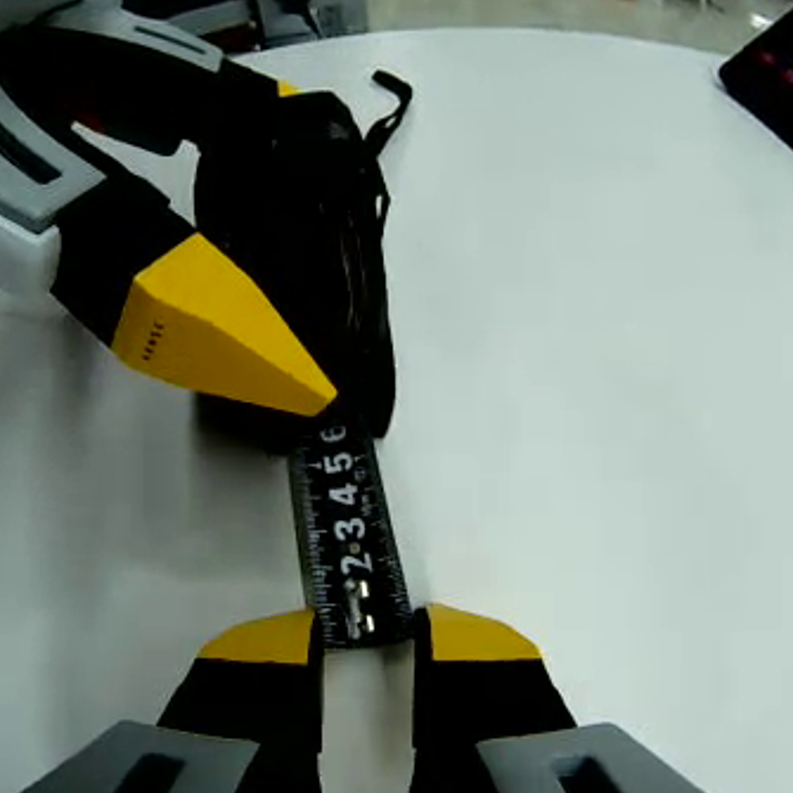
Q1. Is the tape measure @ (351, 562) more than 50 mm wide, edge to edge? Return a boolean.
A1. False

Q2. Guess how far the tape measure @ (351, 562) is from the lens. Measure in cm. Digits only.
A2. 12.2

